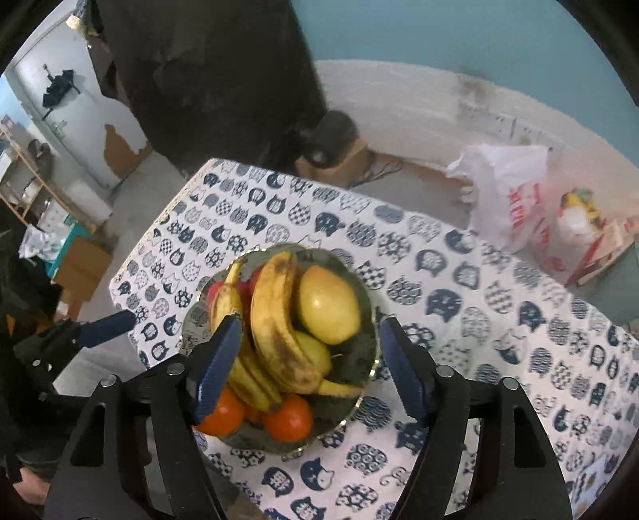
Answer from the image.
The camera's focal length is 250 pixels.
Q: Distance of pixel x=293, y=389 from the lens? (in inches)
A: Approx. 7.0 in
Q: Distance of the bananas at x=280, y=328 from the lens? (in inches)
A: Approx. 7.7 in
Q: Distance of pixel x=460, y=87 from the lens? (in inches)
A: Approx. 17.7 in
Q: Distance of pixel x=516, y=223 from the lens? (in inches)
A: Approx. 18.6 in
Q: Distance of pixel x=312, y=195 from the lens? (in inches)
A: Approx. 14.4 in
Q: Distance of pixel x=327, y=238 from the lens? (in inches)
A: Approx. 13.4 in
